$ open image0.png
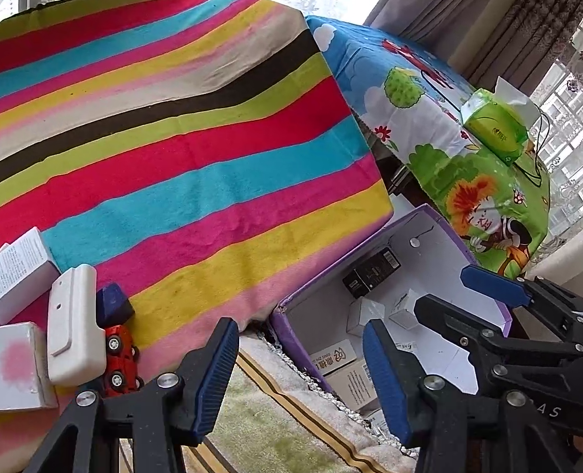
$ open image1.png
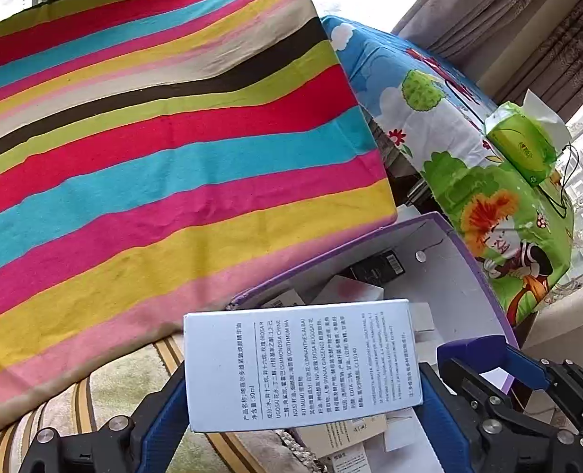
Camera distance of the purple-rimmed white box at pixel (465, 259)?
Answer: Roughly 340 millimeters.
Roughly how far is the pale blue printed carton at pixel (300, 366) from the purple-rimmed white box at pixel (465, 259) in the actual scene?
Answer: Roughly 341 millimeters.
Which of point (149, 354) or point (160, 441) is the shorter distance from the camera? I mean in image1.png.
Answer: Point (160, 441).
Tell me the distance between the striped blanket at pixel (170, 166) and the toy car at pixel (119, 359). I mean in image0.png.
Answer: Roughly 221 millimeters.
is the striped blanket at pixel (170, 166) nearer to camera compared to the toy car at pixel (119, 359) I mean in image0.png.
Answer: Nope.
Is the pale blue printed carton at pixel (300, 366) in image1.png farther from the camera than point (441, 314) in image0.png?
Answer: Nope.
